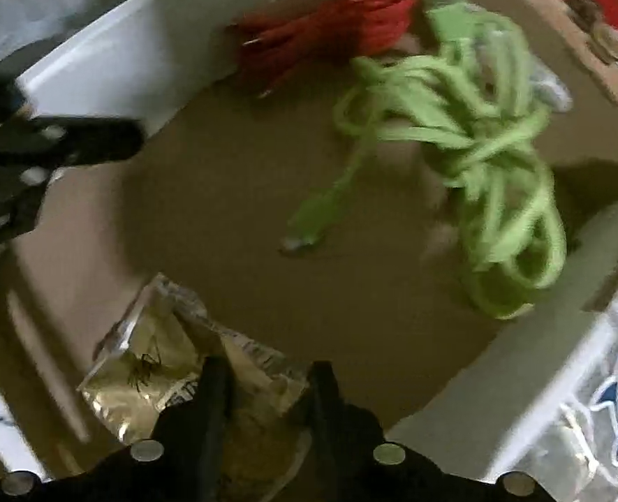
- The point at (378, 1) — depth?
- About 185 mm from the camera.
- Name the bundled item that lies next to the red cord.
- the green cable
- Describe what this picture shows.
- Dark gripper fingers reach over a shiny gold packet in a box with white sides and a brown bottom, which also holds a bundled green cable and a bundle of red cord.
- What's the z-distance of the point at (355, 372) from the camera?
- It's roughly 152 mm from the lens.
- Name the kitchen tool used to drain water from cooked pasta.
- a colander
